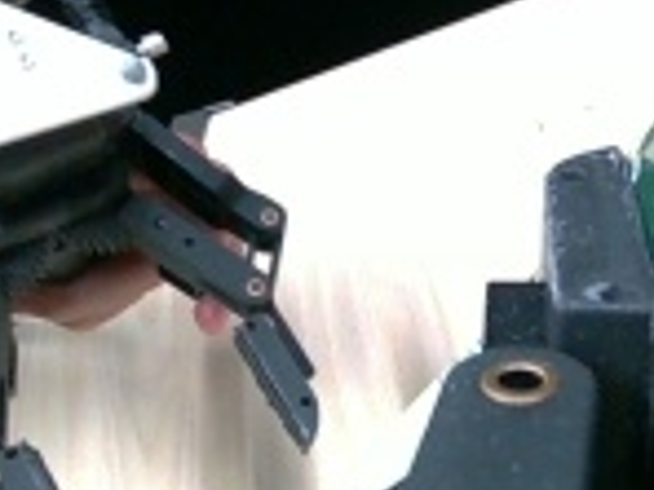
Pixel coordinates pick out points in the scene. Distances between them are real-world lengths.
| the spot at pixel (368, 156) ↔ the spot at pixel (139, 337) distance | 132 mm |
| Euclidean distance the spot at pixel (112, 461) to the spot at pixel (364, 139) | 187 mm |
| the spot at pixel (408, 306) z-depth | 394 mm |
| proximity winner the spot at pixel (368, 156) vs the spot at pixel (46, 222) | The spot at pixel (46, 222) |
